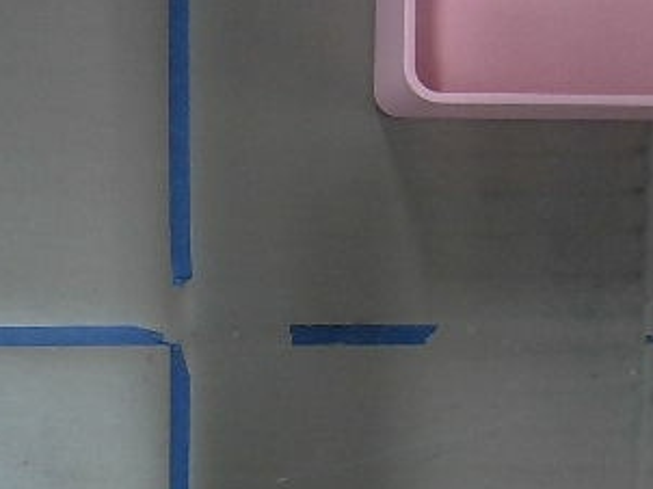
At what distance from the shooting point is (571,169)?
53.0cm

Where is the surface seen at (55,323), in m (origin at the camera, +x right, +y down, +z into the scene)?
(-0.135, 0.039, 0.488)

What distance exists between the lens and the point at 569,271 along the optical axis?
529 mm

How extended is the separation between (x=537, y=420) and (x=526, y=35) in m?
0.193

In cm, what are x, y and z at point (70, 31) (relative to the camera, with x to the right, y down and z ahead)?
(-12.5, -10.4, 49.1)

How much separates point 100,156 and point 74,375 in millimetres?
110

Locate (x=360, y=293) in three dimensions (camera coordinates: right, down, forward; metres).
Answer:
(0.017, 0.025, 0.512)

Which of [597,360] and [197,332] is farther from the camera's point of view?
[597,360]

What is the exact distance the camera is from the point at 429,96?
408mm

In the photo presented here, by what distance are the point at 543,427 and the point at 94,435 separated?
23.0cm

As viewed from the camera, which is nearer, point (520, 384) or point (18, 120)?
point (18, 120)

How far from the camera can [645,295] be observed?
535 mm

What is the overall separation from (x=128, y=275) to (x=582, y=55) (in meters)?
0.250

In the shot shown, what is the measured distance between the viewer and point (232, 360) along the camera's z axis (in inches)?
19.75

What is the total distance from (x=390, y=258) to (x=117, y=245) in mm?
137

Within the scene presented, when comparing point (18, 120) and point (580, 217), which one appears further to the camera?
point (580, 217)

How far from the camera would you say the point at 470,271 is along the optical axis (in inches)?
20.51

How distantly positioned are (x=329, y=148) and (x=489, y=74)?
0.086m

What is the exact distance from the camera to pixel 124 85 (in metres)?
0.495

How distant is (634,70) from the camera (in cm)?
53.2

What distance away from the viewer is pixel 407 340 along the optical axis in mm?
516
